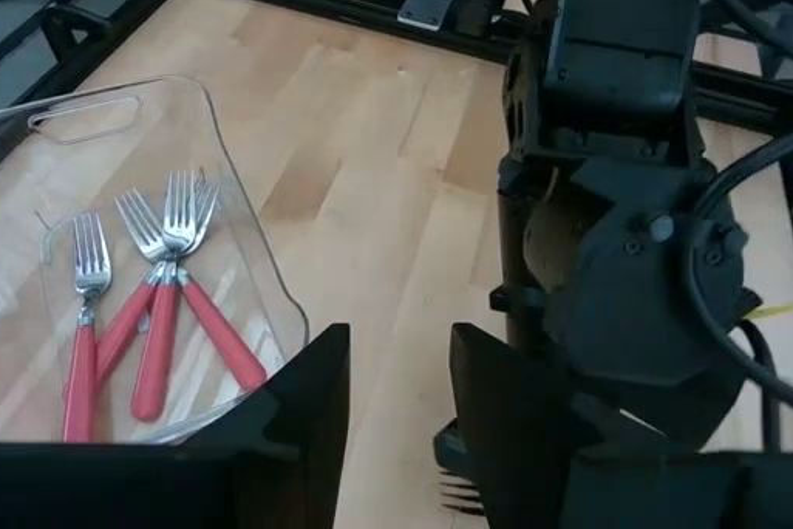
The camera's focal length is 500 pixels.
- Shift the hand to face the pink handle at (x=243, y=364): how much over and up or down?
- Left: 3.4 inches / down: 5.4 inches.
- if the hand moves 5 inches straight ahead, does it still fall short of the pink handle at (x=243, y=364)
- Yes.
